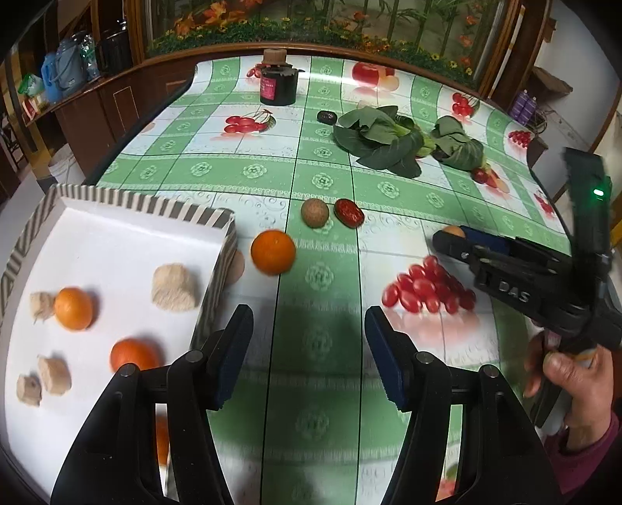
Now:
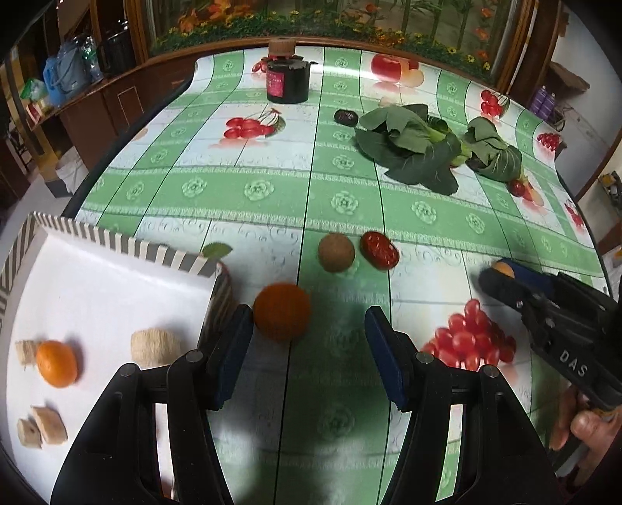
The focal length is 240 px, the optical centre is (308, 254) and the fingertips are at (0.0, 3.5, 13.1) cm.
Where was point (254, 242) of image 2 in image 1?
[251, 207]
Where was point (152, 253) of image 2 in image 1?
[176, 210]
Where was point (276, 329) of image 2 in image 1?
[268, 264]
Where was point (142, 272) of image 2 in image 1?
[162, 231]
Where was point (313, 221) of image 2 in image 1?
[297, 193]
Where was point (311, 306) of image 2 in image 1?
[296, 250]
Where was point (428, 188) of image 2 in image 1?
[393, 173]
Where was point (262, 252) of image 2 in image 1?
[258, 214]
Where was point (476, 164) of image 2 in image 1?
[440, 155]
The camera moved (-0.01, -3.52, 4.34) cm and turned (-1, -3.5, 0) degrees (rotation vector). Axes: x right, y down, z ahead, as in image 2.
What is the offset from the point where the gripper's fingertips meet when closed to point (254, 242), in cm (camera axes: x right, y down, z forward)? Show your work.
In image 1: (251, 207)
Lens distortion: small
Corrected for the turn = (251, 207) rotated by (1, 3.5, 0) degrees = (266, 203)
Parallax in y = 203 - 242 = -39 px
Pixels from centre = 203 - 254 = -51 px
Depth = (focal length * move down - pixels from centre * move ahead) / parallax = (240 * (-3.52) - (-51) * 4.34) / (-39) = (-844.8 - (-221.34)) / (-39) = -623.46 / (-39) = 16.0 cm
Right of the camera = (x - centre x) * depth / focal length = (254 - 308) * 16.0 / 240 = -3.6 cm
Down from the camera = (y - centre y) * depth / focal length = (242 - 254) * 16.0 / 240 = -0.8 cm
From the fingertips = (right, down, depth) - fingertips = (-3.6, -0.8, 16.0) - (0.0, 3.5, 13.1) = (-3.6, -4.3, 2.9) cm
Would the fingertips close on that exact spot? no
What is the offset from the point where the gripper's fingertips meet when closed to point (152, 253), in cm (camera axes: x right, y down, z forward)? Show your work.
In image 1: (176, 210)
Lens distortion: too large to triangulate
Depth by eye: about 11.1 cm
Right of the camera: about -8.5 cm
Down from the camera: about -0.1 cm
From the fingertips = (right, down, depth) - fingertips = (-8.5, -0.1, 11.1) - (0.0, 3.5, 13.1) = (-8.5, -3.6, -2.0) cm
Would the fingertips close on that exact spot? no
